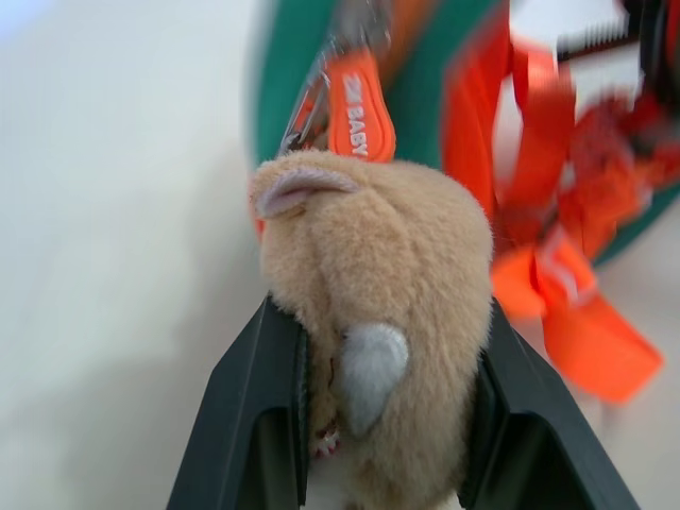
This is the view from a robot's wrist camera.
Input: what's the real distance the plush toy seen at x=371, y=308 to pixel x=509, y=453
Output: 3 cm
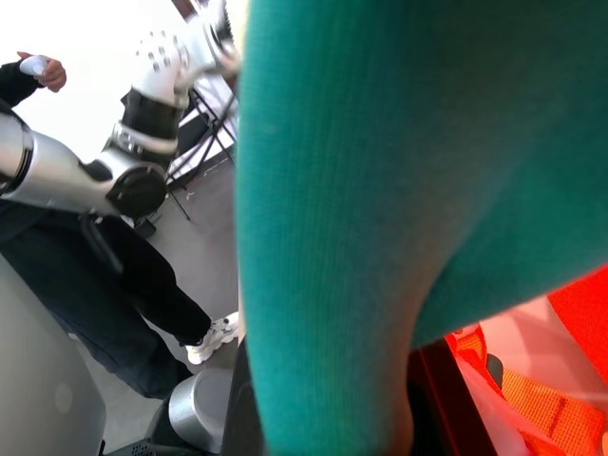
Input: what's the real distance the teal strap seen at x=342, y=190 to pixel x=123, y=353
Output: 97 cm
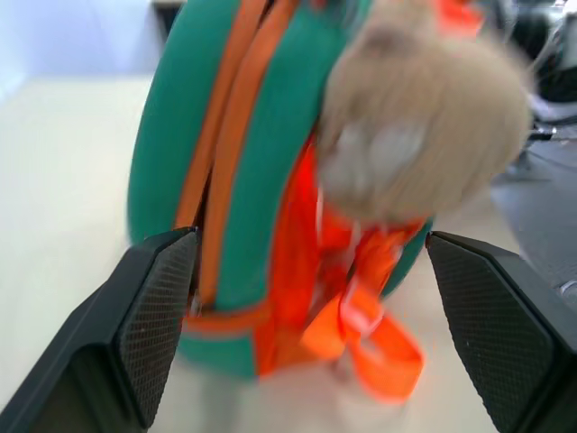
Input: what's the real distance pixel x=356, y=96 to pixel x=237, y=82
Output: 4 cm
